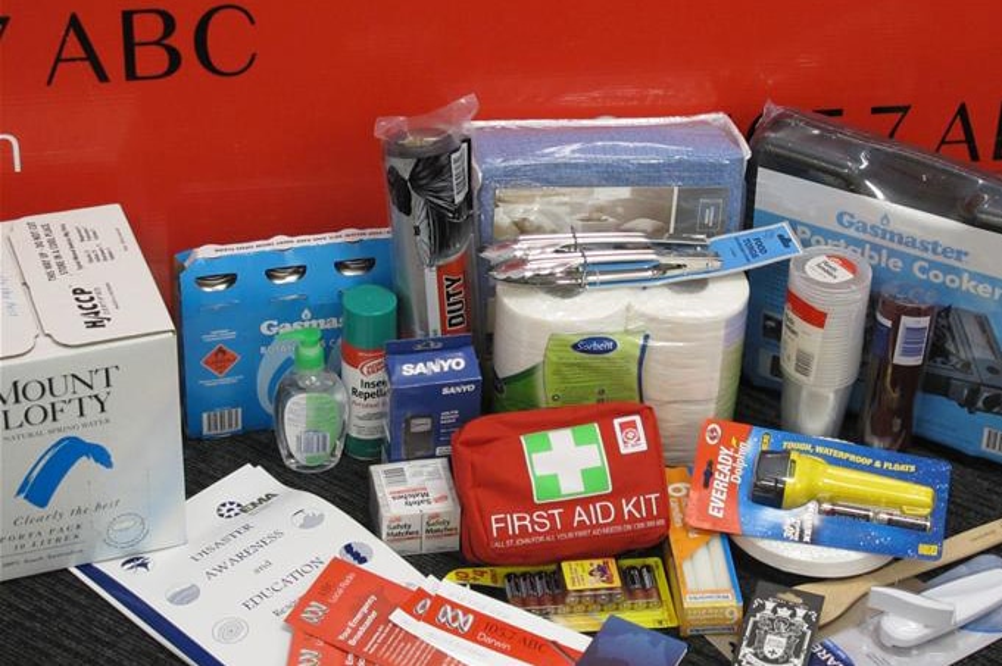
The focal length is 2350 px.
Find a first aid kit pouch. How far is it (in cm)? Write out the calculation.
Pixel: (559, 482)
Opposite edges: (458, 494), (662, 471)
Size in the image = sqrt((662 - 458)**2 + (494 - 471)**2) = 205 px
True size ~ 17.1 cm
Distance = focal length * true size / size in the image = 2350 * 17.1 / 205 = 196.0 cm
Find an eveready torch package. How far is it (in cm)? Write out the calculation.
Pixel: (818, 493)
Opposite edges: (695, 472), (945, 510)
Size in the image = sqrt((945 - 695)**2 + (510 - 472)**2) = 253 px
True size ~ 21.5 cm
Distance = focal length * true size / size in the image = 2350 * 21.5 / 253 = 199.7 cm
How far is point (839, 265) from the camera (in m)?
2.052
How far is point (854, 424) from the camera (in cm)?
215.5
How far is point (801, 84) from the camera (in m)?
2.177
